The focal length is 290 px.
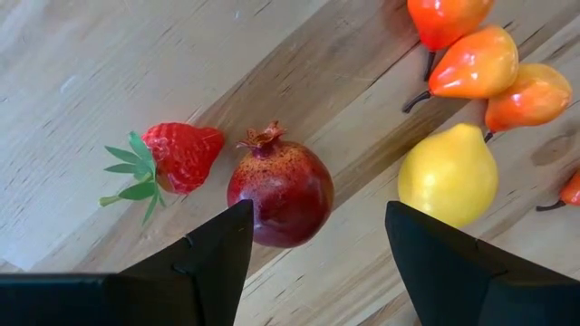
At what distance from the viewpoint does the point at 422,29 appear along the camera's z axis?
0.13 m

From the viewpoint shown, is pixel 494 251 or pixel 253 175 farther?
pixel 253 175

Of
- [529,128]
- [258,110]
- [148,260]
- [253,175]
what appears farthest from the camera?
[529,128]

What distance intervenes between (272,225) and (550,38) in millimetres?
175

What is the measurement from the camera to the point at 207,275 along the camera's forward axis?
63 millimetres

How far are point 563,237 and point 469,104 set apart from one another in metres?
0.14

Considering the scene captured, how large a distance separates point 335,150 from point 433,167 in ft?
0.16

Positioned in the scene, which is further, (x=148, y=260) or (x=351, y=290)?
(x=351, y=290)

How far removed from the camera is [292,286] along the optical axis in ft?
0.61

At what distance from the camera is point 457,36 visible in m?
0.13

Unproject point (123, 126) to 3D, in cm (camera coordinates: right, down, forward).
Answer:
(-7.7, -1.8, 13.3)

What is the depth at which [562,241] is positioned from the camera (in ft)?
0.70

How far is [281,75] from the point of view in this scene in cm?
13.7

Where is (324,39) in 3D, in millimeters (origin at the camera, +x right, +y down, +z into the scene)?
(15, -58, 135)

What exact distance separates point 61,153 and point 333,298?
175 mm

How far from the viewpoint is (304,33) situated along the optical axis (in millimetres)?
132

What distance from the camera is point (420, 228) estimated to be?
7.9 cm

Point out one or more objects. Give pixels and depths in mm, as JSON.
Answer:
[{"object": "dark-red fruit", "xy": [278, 196], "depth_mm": 114}]
